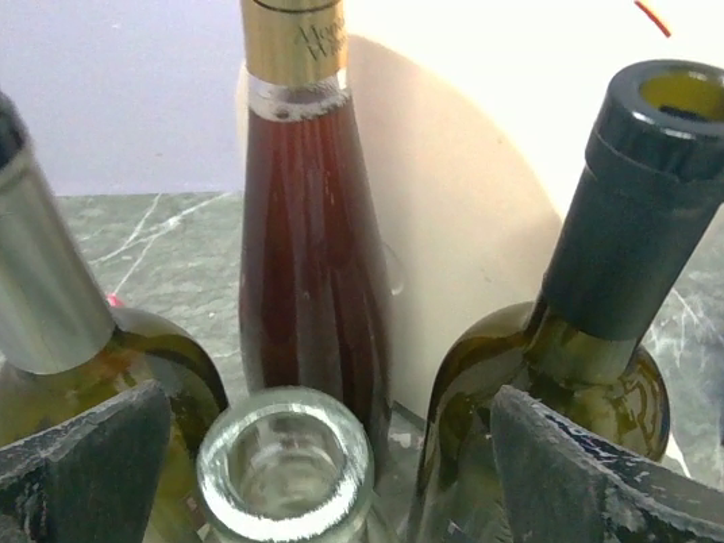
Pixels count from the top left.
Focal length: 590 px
[request] Is the gold-capped bottle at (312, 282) misaligned with the gripper's forward direction by a distance of more than 2 cm?
[reply] yes
[request] Would the gripper fingertips overshoot the gold-capped bottle given a forward move of 12 cm?
[reply] yes
